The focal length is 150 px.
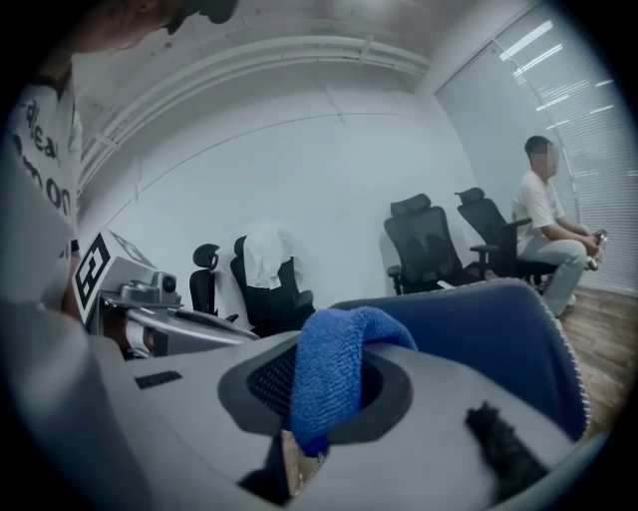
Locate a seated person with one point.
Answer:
(547, 225)

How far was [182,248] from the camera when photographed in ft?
3.661

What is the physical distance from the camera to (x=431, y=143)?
1361 millimetres

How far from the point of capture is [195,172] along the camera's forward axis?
110.1 cm

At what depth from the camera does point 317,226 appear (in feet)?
4.146

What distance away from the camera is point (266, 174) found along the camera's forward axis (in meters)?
1.195

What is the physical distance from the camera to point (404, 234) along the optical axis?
3.718 ft

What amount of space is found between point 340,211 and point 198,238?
1.301 meters

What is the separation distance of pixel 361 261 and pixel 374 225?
361 millimetres

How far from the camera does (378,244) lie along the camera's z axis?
4.396 ft

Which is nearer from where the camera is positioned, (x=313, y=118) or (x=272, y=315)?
(x=272, y=315)

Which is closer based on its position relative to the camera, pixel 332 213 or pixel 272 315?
pixel 272 315

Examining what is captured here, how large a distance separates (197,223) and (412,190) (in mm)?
2107

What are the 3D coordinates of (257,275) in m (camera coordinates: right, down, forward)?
(-0.476, 0.165, 1.068)

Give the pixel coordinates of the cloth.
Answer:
(338,372)

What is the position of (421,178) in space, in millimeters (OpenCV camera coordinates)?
(1082, -822, 1359)

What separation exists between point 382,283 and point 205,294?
147.4cm

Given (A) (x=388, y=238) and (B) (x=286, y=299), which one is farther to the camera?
(A) (x=388, y=238)

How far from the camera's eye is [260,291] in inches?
42.04
